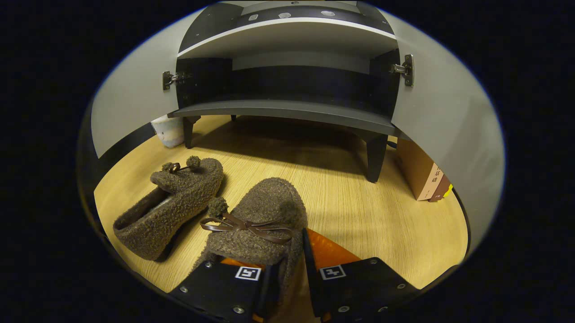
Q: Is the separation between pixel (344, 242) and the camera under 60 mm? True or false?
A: false
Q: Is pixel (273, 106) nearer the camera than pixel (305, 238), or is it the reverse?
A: pixel (305, 238)
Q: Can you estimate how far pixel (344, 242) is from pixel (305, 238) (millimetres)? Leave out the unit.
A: 81
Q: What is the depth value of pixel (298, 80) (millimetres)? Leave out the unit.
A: 363
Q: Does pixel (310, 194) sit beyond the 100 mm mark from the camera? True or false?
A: true
